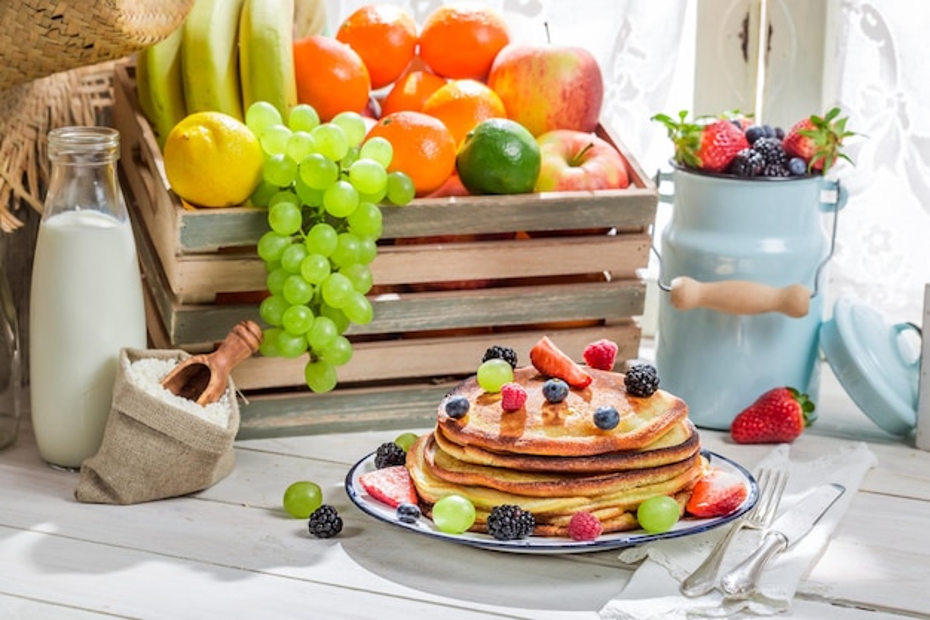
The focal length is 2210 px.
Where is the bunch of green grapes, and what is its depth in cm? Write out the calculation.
Pixel: (320, 232)
Edge pixels: (314, 110), (314, 390)
Size in pixels = 390 - 110 = 280 px
Physical size ≈ 18.8 cm
Depth = focal length × physical size / size in pixels = 2210 × 18.8 / 280 = 148.4 cm
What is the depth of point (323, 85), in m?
1.598
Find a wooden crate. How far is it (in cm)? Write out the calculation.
Pixel: (412, 295)
Edge pixels: (144, 277), (644, 290)
Size in pixels = √((644 - 144)² + (290 - 277)²) = 500 px
Physical size ≈ 35.7 cm
Depth = focal length × physical size / size in pixels = 2210 × 35.7 / 500 = 157.8 cm
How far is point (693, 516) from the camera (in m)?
1.372
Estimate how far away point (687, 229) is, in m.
1.620
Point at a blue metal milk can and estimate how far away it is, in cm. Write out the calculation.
Pixel: (743, 289)
Edge pixels: (713, 425), (764, 179)
Size in pixels = √((764 - 713)² + (425 - 179)²) = 251 px
Physical size ≈ 18.3 cm
Depth = focal length × physical size / size in pixels = 2210 × 18.3 / 251 = 161.1 cm
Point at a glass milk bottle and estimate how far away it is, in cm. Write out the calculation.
Pixel: (80, 296)
Edge pixels: (69, 466), (92, 127)
Size in pixels = √((92 - 69)² + (466 - 127)²) = 340 px
Physical size ≈ 22.9 cm
Depth = focal length × physical size / size in pixels = 2210 × 22.9 / 340 = 148.8 cm
